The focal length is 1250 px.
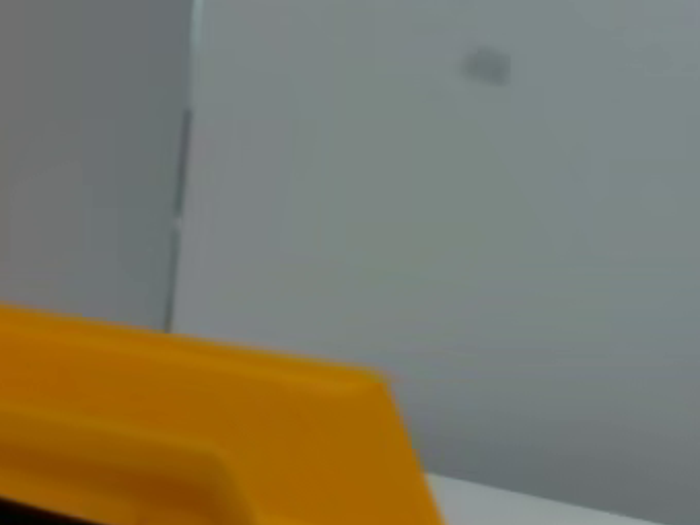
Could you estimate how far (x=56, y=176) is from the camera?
713 mm

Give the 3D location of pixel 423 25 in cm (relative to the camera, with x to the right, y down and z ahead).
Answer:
(4.9, -15.9, 83.8)

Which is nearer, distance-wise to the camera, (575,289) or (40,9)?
(40,9)

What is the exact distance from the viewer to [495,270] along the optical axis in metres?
0.845

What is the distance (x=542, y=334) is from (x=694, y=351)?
99mm

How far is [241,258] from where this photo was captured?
865 millimetres

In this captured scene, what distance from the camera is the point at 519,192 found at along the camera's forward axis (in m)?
0.839

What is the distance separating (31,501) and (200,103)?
0.530m

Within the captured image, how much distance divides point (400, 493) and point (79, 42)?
0.376 metres

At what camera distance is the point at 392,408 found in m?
0.460

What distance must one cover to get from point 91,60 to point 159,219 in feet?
0.466

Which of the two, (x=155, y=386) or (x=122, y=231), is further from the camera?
(x=122, y=231)

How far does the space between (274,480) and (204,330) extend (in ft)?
1.342

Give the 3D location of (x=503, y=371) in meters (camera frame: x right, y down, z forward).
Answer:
(0.103, 0.074, 0.849)

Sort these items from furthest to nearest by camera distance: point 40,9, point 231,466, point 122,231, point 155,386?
point 122,231
point 40,9
point 155,386
point 231,466

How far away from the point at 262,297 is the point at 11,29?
11.11 inches

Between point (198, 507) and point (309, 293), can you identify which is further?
point (309, 293)

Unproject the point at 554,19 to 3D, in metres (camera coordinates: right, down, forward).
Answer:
(0.135, -0.161, 0.827)

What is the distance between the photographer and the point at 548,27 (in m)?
0.828

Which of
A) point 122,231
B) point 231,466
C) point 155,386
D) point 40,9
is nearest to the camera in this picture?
point 231,466

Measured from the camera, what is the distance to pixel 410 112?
2.766 ft

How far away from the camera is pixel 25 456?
35.7cm

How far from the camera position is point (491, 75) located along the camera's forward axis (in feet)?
2.739
